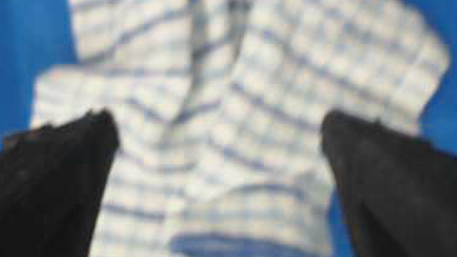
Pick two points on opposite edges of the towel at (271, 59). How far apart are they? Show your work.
Real size ≈ 17.4 cm
Edge pixels: (77, 62), (447, 57)
Size in pixels = sqrt((447 - 77)^2 + (62 - 57)^2) = 370 px
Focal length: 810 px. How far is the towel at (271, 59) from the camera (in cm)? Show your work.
Distance = focal length * real size / size in pixels = 810 * 17.4 / 370 = 38.1 cm
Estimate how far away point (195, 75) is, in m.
0.367
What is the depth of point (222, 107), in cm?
36.2
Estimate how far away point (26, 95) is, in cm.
37.8
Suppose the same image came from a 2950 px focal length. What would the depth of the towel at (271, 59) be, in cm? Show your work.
Distance = focal length * real size / size in pixels = 2950 * 17.4 / 370 = 138.7 cm
